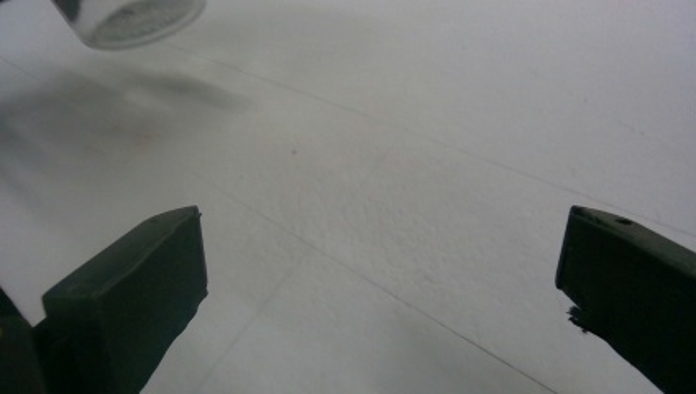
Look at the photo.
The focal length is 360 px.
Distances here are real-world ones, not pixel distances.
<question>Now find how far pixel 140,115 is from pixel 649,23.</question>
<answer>37.1 centimeters</answer>
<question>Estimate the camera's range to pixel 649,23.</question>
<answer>24.8 centimeters</answer>
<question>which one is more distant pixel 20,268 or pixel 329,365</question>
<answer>pixel 20,268</answer>
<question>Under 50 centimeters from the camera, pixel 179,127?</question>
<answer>yes</answer>
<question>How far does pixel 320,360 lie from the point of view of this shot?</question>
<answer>15.1 centimeters</answer>
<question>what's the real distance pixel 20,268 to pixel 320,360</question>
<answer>18.0 centimeters</answer>
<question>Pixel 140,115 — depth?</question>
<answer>26.5 centimeters</answer>
